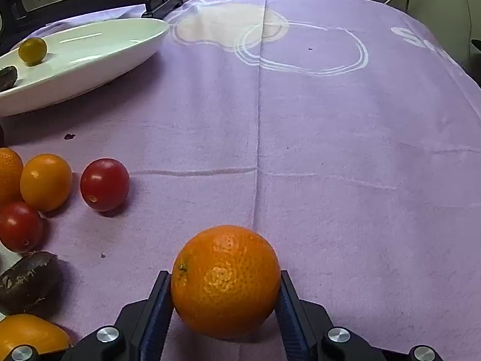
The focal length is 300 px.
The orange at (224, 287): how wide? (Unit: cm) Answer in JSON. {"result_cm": 3.9}
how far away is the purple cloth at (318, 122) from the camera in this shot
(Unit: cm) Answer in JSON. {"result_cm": 20.2}
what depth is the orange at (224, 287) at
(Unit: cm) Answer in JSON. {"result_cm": 9.5}
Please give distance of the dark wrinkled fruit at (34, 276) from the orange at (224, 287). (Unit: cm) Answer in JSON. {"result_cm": 8.5}
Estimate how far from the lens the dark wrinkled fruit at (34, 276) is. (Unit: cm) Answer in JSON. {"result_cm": 10.9}
